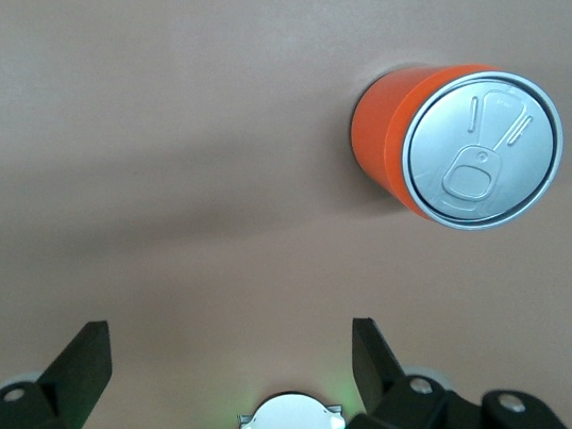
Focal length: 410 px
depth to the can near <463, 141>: 41.6 cm
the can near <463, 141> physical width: 17.1 cm
